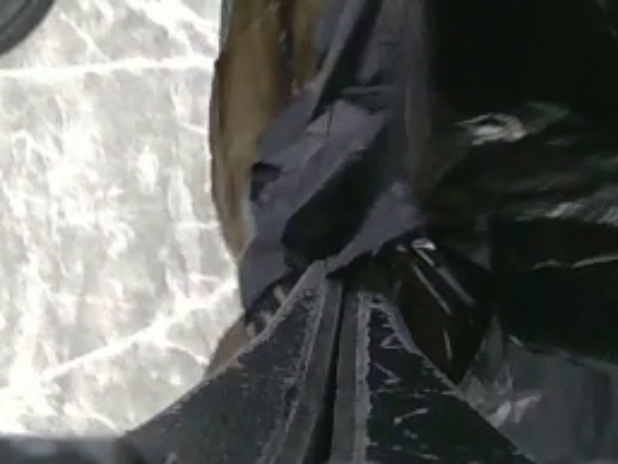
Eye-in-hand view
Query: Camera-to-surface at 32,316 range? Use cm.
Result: 45.3 centimeters.
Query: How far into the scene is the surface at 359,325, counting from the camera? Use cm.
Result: 11.7 centimeters.
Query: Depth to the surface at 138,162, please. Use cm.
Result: 45.0 centimeters.
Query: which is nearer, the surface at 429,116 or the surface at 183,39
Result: The surface at 429,116.
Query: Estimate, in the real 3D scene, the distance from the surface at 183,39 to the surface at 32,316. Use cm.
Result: 14.8 centimeters.
